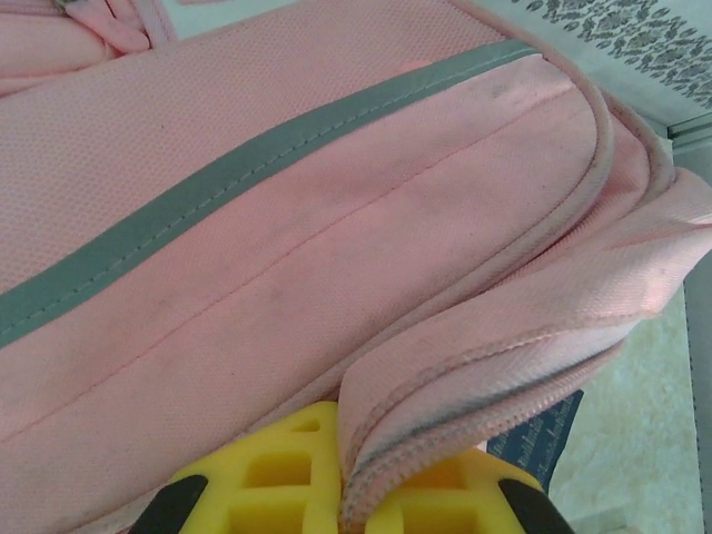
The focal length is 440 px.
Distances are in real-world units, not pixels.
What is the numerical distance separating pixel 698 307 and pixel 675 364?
5.42 inches

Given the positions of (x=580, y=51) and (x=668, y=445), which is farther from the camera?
(x=668, y=445)

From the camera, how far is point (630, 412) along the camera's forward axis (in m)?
0.515

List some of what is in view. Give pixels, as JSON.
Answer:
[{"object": "backpack", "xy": [335, 221]}]

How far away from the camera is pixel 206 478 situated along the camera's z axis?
64 mm

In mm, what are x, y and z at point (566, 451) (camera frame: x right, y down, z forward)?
(225, 186, 447)

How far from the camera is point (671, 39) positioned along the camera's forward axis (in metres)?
0.471

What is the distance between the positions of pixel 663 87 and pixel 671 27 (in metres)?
0.139

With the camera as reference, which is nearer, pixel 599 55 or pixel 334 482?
pixel 334 482

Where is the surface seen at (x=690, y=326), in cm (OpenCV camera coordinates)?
(52.6, 8.6, 66.6)

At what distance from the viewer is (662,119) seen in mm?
656

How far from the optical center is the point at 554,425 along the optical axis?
1.374ft

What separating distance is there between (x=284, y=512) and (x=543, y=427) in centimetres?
41.8

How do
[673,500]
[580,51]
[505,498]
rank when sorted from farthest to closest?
[673,500], [580,51], [505,498]

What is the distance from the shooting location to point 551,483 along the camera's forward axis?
43.1 centimetres

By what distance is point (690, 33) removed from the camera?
0.463m

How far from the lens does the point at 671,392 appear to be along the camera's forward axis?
1.871ft

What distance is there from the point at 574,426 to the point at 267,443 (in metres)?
0.476
